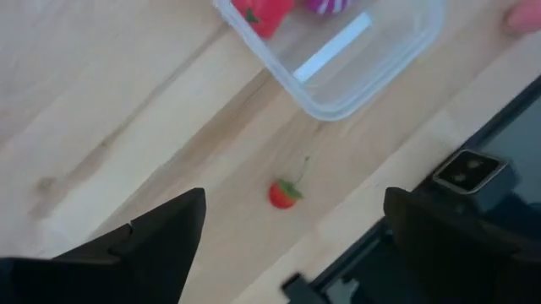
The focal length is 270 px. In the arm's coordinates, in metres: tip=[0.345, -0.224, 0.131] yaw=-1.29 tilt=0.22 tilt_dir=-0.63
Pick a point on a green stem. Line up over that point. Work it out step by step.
Green stem: pixel (303, 171)
Where the gripper would land: (257, 144)
Offset right in the image ≈ 0.042 m
Offset up in the image ≈ -0.027 m
Image right, in the arm's axes = (cos(yaw), sin(yaw)) = (cos(-1.29), sin(-1.29)) = (0.277, -0.961)
Image up, in the arm's axes = (-sin(yaw), cos(yaw)) = (0.961, 0.277)
Move = offset right × image right + offset up × image up = 0.042 × (0.277, -0.961) + (-0.027) × (0.961, 0.277) = (-0.014, -0.048) m
New position = tip + move = (0.345, -0.224) + (-0.014, -0.048) = (0.331, -0.272) m
Length of the move = √((-0.014)² + (-0.048)²) = 0.050 m
Already lined up (within 0.02 m)? 0.050 ≥ 0.02, so no
